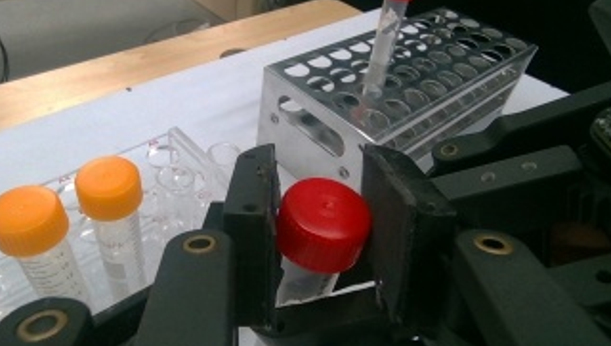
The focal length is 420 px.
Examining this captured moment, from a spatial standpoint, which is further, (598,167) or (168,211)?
(168,211)

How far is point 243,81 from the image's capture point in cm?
41.2

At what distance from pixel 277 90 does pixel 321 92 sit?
0.04 metres

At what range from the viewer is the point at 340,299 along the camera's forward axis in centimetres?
9.6

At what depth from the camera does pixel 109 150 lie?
1.027ft

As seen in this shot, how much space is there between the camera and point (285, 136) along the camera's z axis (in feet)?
1.02

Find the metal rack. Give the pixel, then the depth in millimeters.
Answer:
(428, 69), 331 millimeters

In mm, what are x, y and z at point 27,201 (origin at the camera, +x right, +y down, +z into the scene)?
(-84, 9, 119)

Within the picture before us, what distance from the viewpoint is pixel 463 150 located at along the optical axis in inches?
5.05

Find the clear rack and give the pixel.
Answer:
(159, 239)

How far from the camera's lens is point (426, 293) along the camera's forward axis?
3.11 inches

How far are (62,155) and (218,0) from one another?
1.91m

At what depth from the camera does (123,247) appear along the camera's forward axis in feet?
0.49

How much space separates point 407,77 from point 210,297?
288 mm

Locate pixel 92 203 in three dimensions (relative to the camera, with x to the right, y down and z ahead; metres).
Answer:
(-0.069, 0.010, 0.129)

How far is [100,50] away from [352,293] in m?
1.94

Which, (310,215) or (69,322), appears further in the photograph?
(310,215)

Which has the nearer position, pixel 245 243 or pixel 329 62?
pixel 245 243

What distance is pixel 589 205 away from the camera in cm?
10.7
